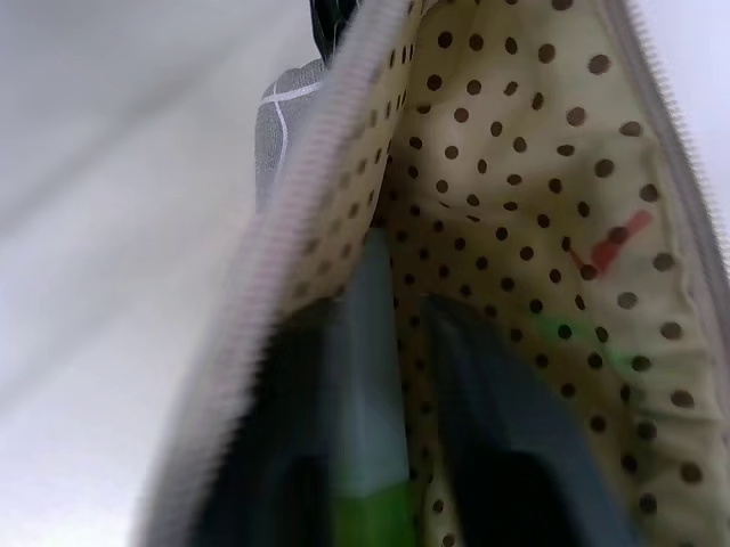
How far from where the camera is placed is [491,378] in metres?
0.068

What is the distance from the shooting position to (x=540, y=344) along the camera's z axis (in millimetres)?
103

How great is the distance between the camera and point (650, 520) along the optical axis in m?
0.080

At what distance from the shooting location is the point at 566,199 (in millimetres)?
104

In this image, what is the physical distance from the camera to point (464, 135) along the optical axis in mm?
110

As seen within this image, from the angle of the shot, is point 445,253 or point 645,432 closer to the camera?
point 645,432

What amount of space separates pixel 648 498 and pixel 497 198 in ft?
0.222

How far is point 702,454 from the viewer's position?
7.6 cm

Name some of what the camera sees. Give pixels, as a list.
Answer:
- green marker (367, 423)

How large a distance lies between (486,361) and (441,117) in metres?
0.067

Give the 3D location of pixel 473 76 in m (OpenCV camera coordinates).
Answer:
(0.029, -0.049, 0.112)

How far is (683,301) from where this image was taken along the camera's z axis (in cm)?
8.2

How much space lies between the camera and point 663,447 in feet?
0.265

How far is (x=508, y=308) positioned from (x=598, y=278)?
0.022 meters

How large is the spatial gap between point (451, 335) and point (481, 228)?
4.6cm

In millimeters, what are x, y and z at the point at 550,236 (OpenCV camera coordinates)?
(42, -8, 100)

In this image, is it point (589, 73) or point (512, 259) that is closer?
point (589, 73)
